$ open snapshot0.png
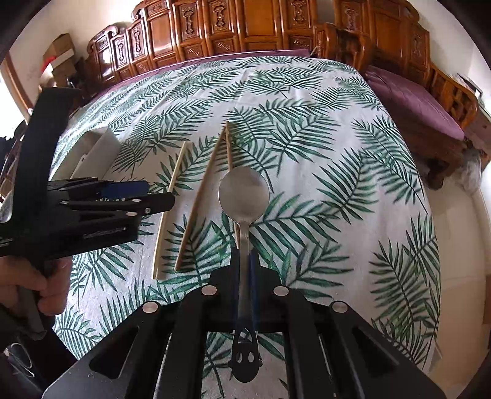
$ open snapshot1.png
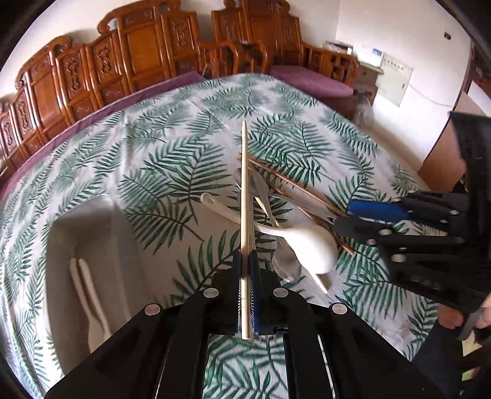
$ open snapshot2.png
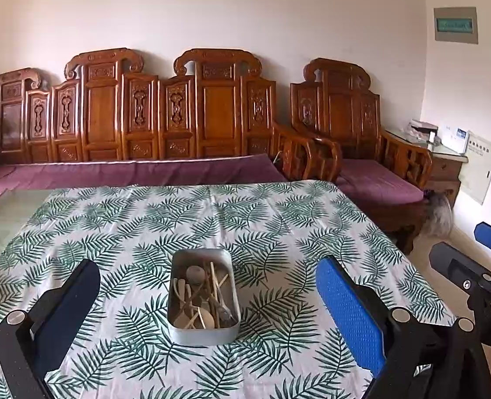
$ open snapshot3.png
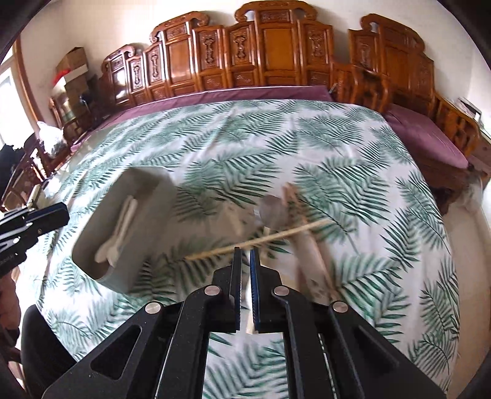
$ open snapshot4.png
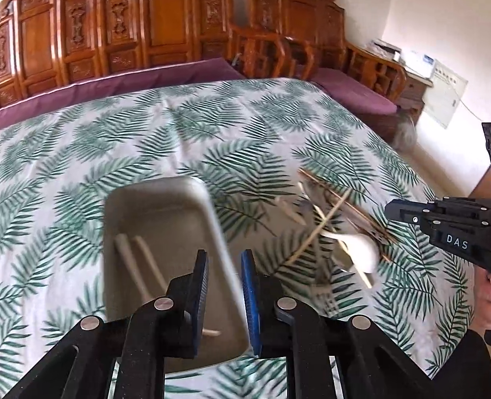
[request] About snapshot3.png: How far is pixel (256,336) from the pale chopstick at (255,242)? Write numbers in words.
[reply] Five inches.
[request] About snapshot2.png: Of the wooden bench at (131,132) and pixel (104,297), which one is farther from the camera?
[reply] The wooden bench at (131,132).
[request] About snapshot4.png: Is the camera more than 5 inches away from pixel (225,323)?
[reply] Yep.
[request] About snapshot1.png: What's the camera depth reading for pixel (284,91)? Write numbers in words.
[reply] Eighteen inches.
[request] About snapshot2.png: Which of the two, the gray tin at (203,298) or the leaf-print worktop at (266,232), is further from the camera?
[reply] The leaf-print worktop.
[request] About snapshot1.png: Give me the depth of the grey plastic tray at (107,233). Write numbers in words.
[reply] Eight inches.
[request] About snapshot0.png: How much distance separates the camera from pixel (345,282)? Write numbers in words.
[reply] Six inches.
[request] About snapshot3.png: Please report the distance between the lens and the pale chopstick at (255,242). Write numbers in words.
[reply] Ten inches.
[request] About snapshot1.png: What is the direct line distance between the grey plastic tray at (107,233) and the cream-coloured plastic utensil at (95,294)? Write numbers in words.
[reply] Three inches.
